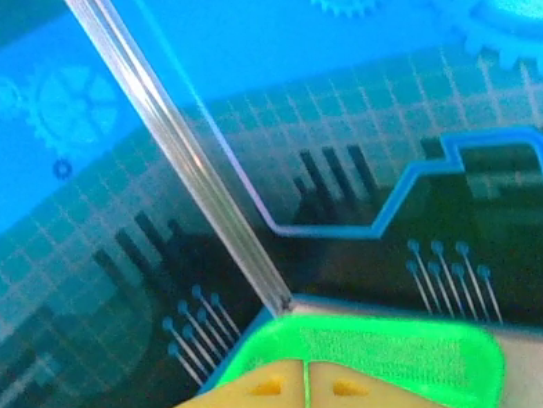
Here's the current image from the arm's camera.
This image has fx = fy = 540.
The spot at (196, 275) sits 92.7 cm from the camera.
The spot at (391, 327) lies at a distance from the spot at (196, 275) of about 37.2 cm.
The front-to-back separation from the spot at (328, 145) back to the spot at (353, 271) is 15.2 cm.
